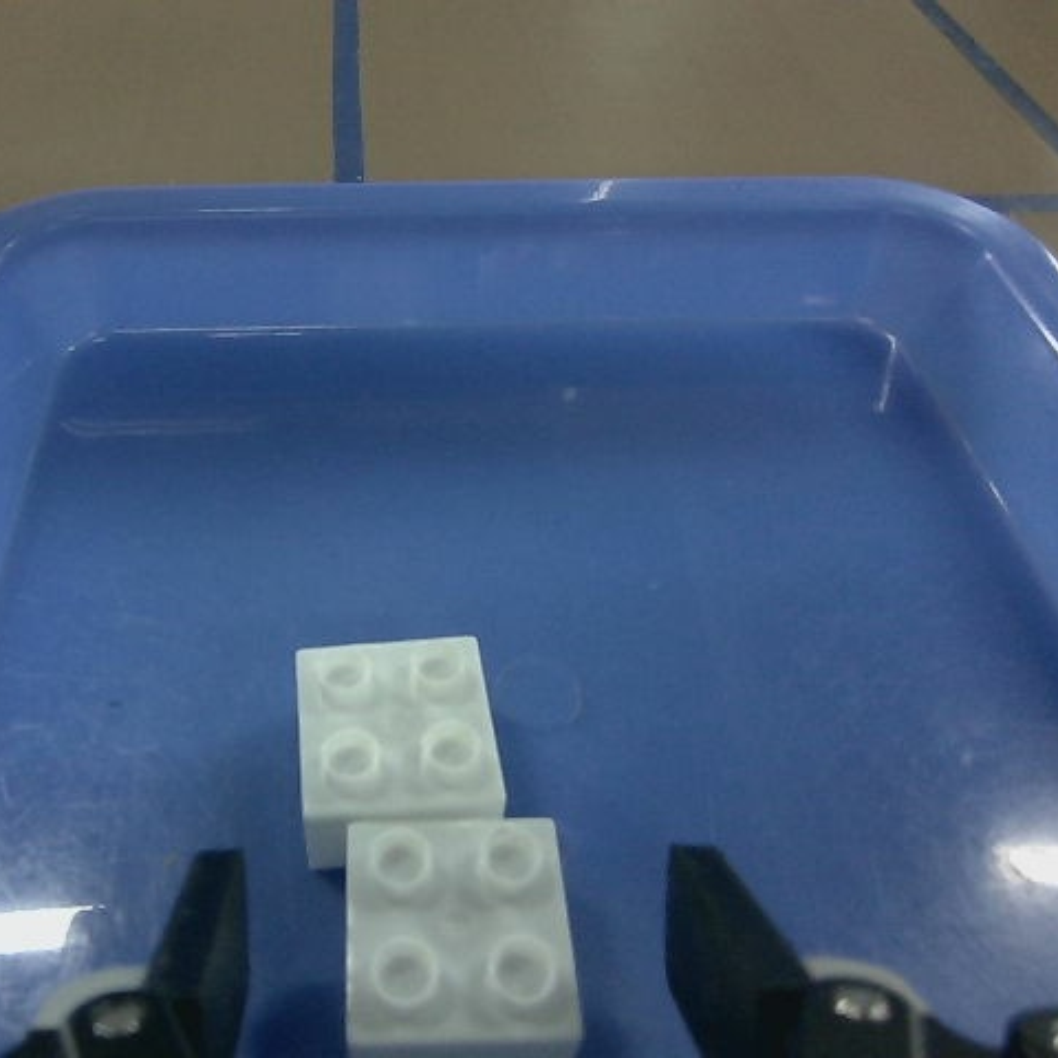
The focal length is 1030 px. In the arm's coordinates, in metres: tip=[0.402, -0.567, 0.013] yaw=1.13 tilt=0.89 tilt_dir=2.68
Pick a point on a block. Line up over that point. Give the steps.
Block: pixel (391, 715)
Spot straight below the gripper: (454, 898)
Gap right in the picture ≈ -0.009 m
Gap up in the picture ≈ 0.026 m
Picture right, in the arm's axes = (cos(yaw), sin(yaw)) = (cos(1.13), sin(1.13)) = (0.427, 0.904)
Picture up, in the arm's axes = (-sin(yaw), cos(yaw)) = (-0.904, 0.427)
Move = gap right · picture right + gap up · picture up = -0.009 · (0.427, 0.904) + 0.026 · (-0.904, 0.427) = (-0.027, 0.003) m
New position = tip + move = (0.402, -0.567) + (-0.027, 0.003) = (0.375, -0.564) m
Distance to move = √((-0.027)² + 0.003²) = 0.027 m
Lined up to begin with (within 0.02 m)? 0.027 ≥ 0.02, so no
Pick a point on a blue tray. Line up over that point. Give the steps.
Blue tray: pixel (724, 446)
Spot straight below the gripper: (454, 898)
Gap right in the picture ≈ 0.071 m
Gap up in the picture ≈ 0.111 m
Picture right, in the arm's axes = (cos(yaw), sin(yaw)) = (cos(1.13), sin(1.13)) = (0.427, 0.904)
Picture up, in the arm's axes = (-sin(yaw), cos(yaw)) = (-0.904, 0.427)
Move = gap right · picture right + gap up · picture up = 0.071 · (0.427, 0.904) + 0.111 · (-0.904, 0.427) = (-0.070, 0.112) m
New position = tip + move = (0.402, -0.567) + (-0.070, 0.112) = (0.332, -0.455) m
Distance to move = √((-0.070)² + 0.112²) = 0.132 m
Lined up to begin with (within 0.02 m)? 0.132 ≥ 0.02, so no
